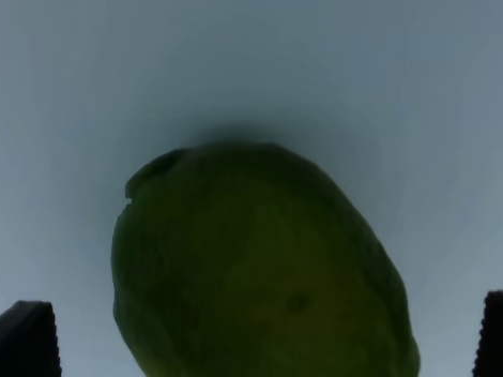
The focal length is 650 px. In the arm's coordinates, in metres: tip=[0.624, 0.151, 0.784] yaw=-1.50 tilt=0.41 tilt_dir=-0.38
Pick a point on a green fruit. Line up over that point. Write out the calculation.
Green fruit: pixel (260, 301)
Spot straight below the gripper: (272, 315)
Error right in the image ≈ -0.004 m
Error up in the image ≈ 0.004 m
Image right, in the arm's axes = (cos(yaw), sin(yaw)) = (cos(-1.50), sin(-1.50)) = (0.071, -0.997)
Image up, in the arm's axes = (-sin(yaw), cos(yaw)) = (0.997, 0.071)
Move = error right × image right + error up × image up = -0.004 × (0.071, -0.997) + 0.004 × (0.997, 0.071) = (0.004, 0.004) m
New position = tip + move = (0.624, 0.151) + (0.004, 0.004) = (0.628, 0.155) m
Distance to move = √(0.004² + 0.004²) = 0.006 m
Lined up before the move (within 0.02 m)? 0.006 < 0.02, so yes
